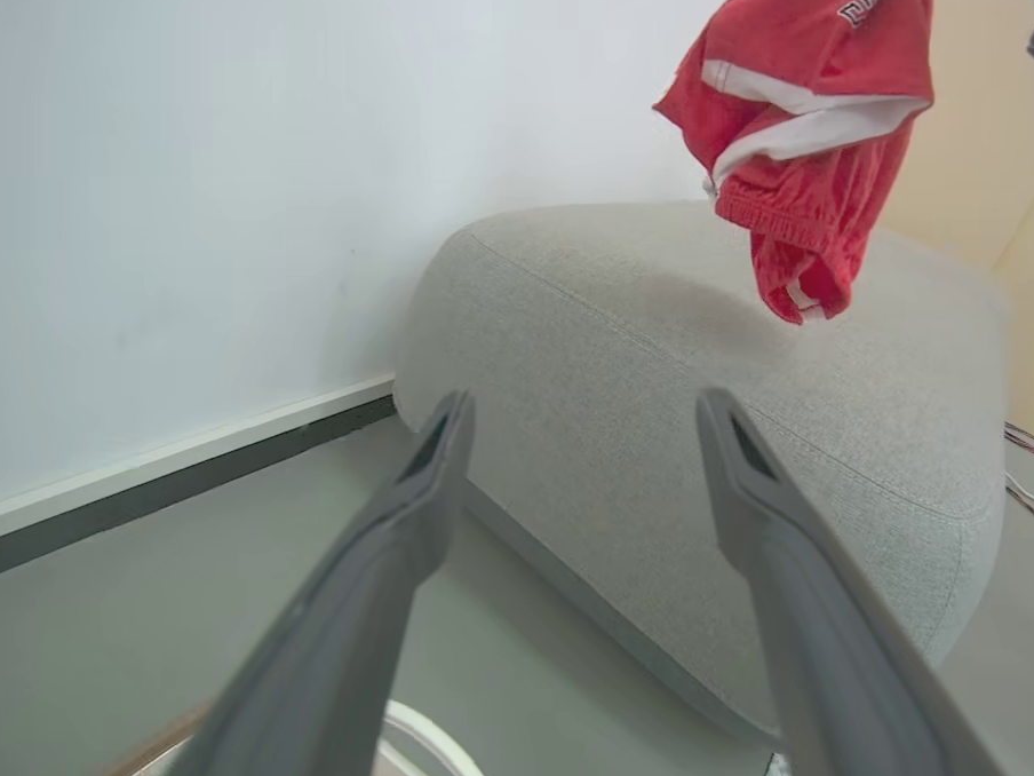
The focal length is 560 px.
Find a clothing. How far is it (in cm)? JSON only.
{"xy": [800, 92], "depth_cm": 31.2}
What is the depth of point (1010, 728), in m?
0.599
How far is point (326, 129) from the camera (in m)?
0.502
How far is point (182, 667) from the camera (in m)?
0.424
